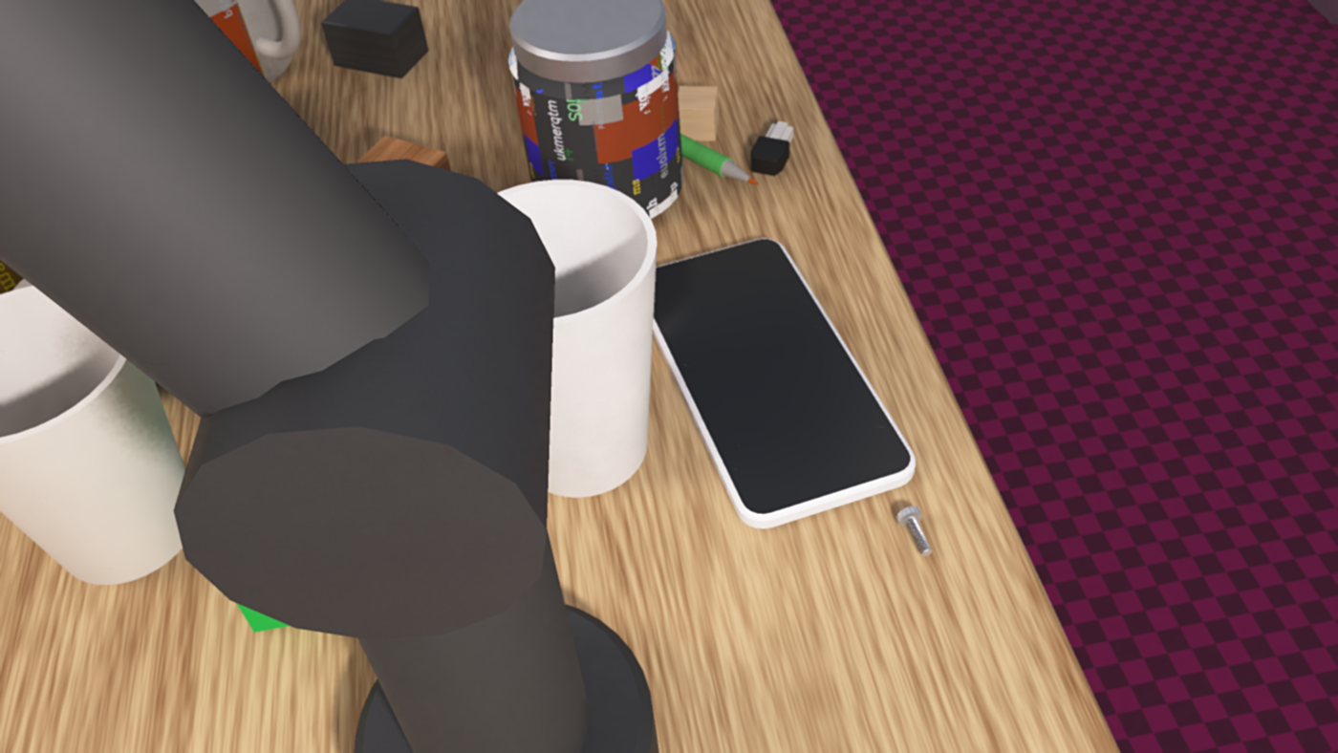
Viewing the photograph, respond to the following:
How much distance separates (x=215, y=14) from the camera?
594mm

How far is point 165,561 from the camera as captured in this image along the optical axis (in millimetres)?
478

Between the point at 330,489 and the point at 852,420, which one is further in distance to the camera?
the point at 852,420

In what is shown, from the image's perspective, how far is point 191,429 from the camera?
1.728 ft

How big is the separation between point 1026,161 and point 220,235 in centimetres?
187.6

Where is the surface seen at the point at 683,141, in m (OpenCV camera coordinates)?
(0.008, -0.124, 0.631)

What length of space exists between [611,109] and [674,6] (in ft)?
0.762

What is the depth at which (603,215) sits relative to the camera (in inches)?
17.84

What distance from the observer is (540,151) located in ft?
1.872

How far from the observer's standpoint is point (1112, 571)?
1.402 metres

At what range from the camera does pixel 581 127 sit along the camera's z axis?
54.8 centimetres

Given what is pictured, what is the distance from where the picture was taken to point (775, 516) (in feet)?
1.530

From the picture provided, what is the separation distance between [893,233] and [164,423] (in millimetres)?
1498

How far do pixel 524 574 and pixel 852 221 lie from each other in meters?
0.381

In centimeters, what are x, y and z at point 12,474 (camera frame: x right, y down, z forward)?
(-22.3, 3.3, 40.6)

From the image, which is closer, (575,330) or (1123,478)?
(575,330)

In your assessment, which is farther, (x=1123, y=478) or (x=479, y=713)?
(x=1123, y=478)
